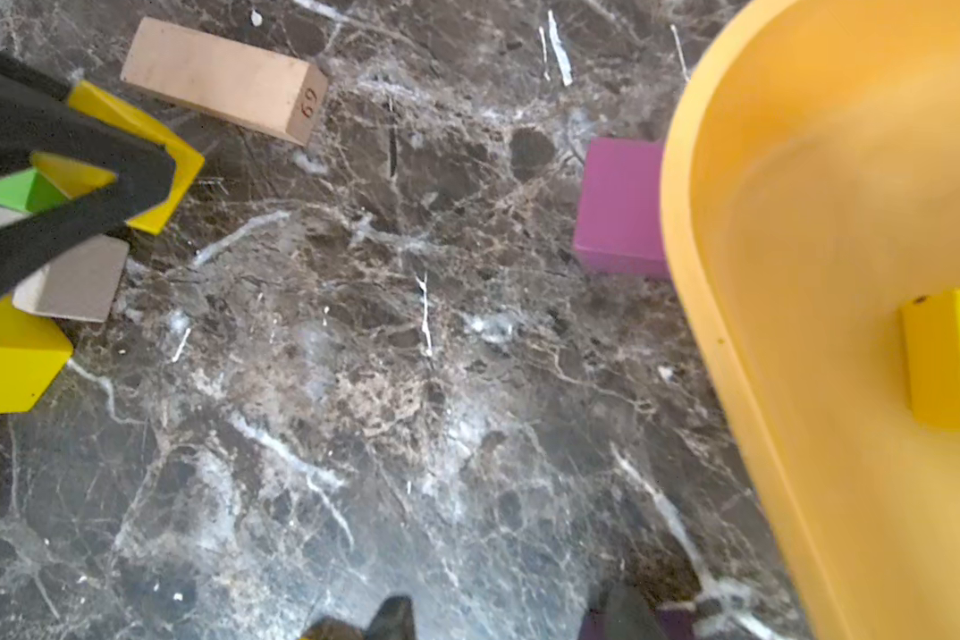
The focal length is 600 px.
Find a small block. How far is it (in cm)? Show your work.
Location: (265, 91)
Opposite edges: (212, 115), (237, 42)
Size in pixels = √((237 − 212)² + (115 − 42)²) = 77 px
Physical size ≈ 2.6 cm
Depth = focal length × physical size ÷ size in pixels = 600 × 2.6 ÷ 77 = 20.3 cm
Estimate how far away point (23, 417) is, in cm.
22.9
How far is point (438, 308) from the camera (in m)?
0.20
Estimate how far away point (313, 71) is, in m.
0.21
